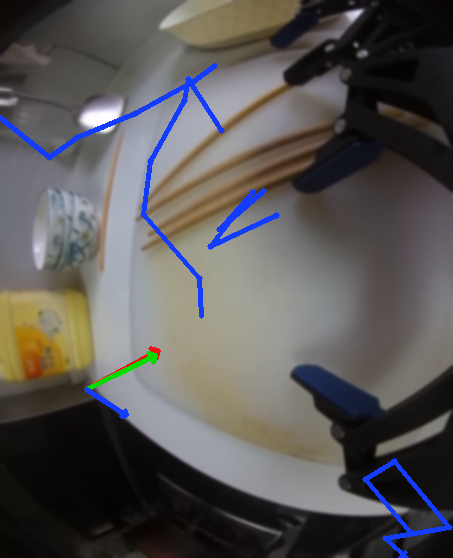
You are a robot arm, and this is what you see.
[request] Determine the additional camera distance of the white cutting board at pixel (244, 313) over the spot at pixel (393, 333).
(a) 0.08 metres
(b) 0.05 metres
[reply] (b) 0.05 metres
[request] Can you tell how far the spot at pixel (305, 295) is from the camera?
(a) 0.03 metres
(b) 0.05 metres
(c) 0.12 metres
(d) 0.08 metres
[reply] (c) 0.12 metres
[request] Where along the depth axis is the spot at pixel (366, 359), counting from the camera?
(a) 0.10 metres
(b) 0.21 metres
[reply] (a) 0.10 metres
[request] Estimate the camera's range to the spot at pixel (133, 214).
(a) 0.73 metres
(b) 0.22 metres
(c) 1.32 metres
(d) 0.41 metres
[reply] (b) 0.22 metres
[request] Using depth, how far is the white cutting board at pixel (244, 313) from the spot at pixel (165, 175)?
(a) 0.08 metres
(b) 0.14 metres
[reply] (b) 0.14 metres
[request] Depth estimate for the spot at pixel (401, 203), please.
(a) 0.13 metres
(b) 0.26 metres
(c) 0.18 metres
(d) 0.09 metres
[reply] (d) 0.09 metres
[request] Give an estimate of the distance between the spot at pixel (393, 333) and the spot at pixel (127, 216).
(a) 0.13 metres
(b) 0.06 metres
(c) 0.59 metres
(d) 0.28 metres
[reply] (d) 0.28 metres
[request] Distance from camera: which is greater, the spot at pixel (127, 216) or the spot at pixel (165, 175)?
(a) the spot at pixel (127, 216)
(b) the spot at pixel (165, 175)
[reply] (a) the spot at pixel (127, 216)
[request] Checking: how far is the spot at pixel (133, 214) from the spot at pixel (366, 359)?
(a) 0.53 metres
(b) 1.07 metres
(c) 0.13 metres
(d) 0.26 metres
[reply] (d) 0.26 metres
